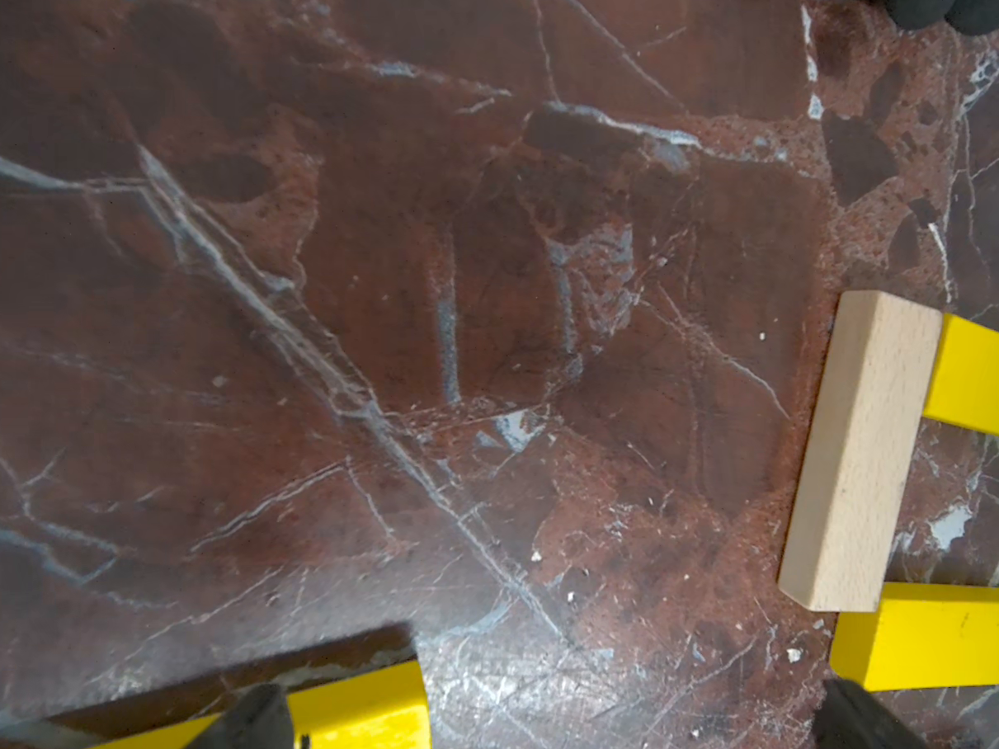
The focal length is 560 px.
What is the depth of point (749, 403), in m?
0.16
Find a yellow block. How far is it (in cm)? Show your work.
Pixel: (944, 635)
Opposite edges: (938, 586), (938, 687)
Span in pixels = 687 - 586 = 101 px
True span ≈ 3.3 cm
Distance from the camera = focal length * true span / span in pixels = 560 * 3.3 / 101 = 18.3 cm
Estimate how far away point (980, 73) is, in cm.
18.0
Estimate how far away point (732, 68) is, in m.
0.15
